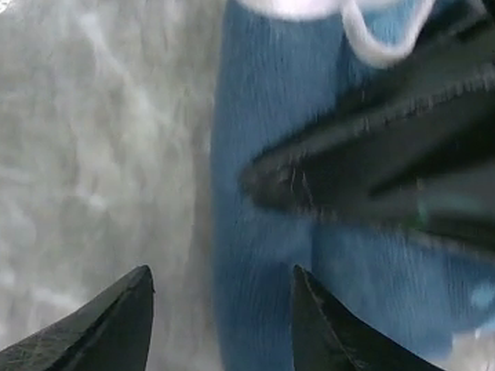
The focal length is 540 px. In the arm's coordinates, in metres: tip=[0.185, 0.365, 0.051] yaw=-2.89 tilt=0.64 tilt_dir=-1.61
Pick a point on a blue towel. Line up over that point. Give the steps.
Blue towel: pixel (315, 21)
Going straight down, the gripper lands at: (206, 251)
Error right in the picture: about 0.028 m
Error up in the picture: about 0.069 m
Picture right, in the arm's axes = (cos(yaw), sin(yaw)) = (cos(-2.89), sin(-2.89)) = (-0.969, -0.249)
Picture up, in the arm's axes = (-sin(yaw), cos(yaw)) = (0.249, -0.969)
Move = error right * picture right + error up * picture up = 0.028 * (-0.969, -0.249) + 0.069 * (0.249, -0.969) = (-0.010, -0.074) m
Target = tip + move = (0.185, 0.365) + (-0.010, -0.074) = (0.175, 0.291) m
Distance to move = sqrt((-0.010)^2 + (-0.074)^2) = 0.075 m
Lined up before the move (within 0.02 m)? 0.075 >= 0.02, so no
